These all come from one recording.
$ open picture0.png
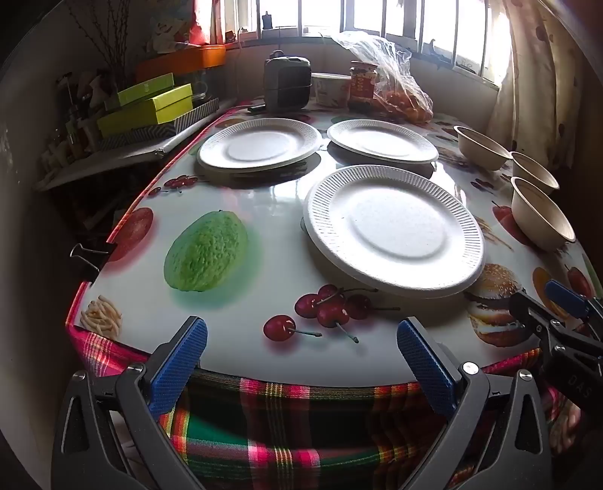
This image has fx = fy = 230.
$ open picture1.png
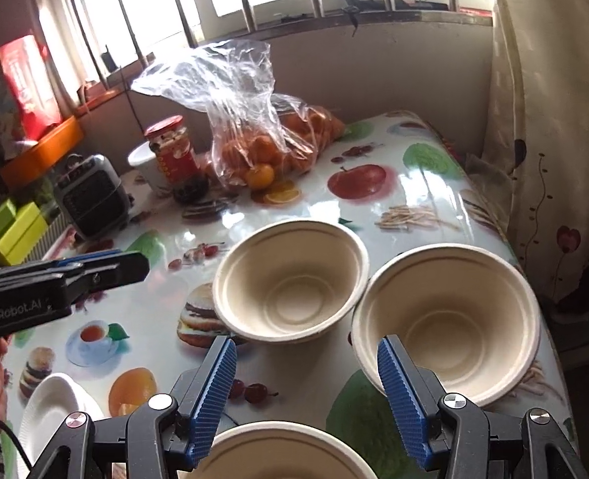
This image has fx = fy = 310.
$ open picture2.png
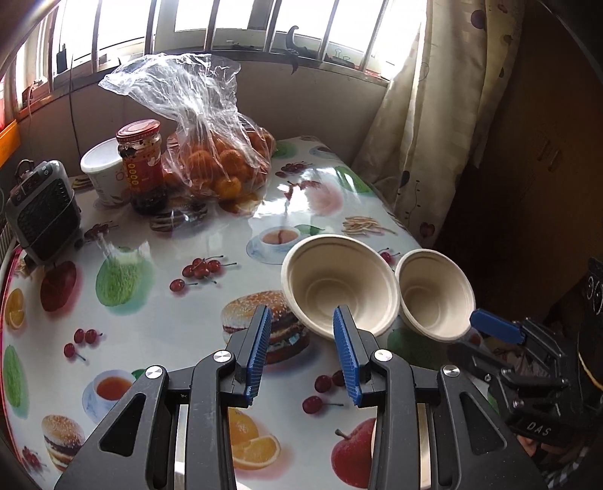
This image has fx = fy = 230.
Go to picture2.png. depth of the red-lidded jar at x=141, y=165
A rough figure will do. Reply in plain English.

The red-lidded jar at x=141, y=165 has a depth from the camera of 241 millimetres.

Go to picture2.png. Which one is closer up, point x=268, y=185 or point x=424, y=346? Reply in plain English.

Depth-wise, of point x=268, y=185 and point x=424, y=346, the nearer is point x=424, y=346.

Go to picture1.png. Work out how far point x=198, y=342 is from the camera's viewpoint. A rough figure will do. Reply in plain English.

The image puts point x=198, y=342 at a depth of 274 millimetres.

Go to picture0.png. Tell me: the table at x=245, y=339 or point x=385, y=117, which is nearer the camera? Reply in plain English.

Depth-wise, of the table at x=245, y=339 and point x=385, y=117, the nearer is the table at x=245, y=339.

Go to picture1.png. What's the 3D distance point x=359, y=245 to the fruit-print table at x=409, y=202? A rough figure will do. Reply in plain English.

From point x=359, y=245 to the fruit-print table at x=409, y=202 it is 135 millimetres.

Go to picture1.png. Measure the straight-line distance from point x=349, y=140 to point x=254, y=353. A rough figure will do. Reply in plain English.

Taking depth into account, point x=349, y=140 and point x=254, y=353 are 397 millimetres apart.

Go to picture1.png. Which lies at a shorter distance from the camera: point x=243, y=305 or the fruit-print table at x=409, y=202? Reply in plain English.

Between point x=243, y=305 and the fruit-print table at x=409, y=202, the lens is nearest to point x=243, y=305.

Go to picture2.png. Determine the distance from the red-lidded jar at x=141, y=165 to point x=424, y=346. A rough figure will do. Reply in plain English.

The distance of the red-lidded jar at x=141, y=165 from point x=424, y=346 is about 442 millimetres.

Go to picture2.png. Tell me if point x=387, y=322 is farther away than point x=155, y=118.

no

